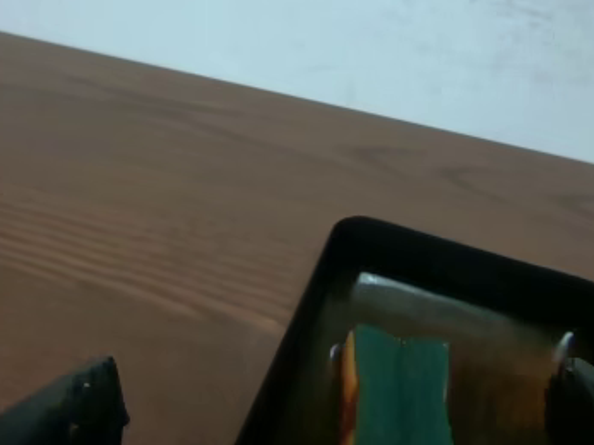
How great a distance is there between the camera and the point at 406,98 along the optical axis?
1.929 ft

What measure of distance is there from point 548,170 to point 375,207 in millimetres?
224

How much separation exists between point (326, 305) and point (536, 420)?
0.438ft

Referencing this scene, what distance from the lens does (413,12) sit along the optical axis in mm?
538

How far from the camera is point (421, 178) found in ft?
1.65

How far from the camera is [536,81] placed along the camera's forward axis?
0.55m

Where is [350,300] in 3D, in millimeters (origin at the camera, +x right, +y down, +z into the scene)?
(34, 49, 353)

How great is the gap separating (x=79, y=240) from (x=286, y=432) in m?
0.19

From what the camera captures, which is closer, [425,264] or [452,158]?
[425,264]

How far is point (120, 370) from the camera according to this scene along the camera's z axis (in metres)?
0.29

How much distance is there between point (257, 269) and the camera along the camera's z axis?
372mm

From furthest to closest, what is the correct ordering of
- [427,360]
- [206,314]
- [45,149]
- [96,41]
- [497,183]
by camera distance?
[96,41], [497,183], [45,149], [206,314], [427,360]

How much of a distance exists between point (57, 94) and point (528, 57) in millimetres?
464

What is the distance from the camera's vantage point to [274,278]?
0.37 meters

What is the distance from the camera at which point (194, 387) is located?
0.29 m

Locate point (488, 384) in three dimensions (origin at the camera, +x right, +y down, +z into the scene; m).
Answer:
(0.109, 0.091, 0.312)

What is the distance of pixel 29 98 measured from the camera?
52.7 centimetres

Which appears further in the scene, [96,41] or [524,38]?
[96,41]

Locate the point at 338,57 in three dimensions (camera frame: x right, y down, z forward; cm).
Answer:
(4.4, -17.5, 58.0)

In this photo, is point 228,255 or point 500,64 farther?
point 500,64

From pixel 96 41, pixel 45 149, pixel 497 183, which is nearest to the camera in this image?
pixel 45 149

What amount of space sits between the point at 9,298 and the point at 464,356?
0.861 ft

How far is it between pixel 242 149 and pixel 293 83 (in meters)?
0.14
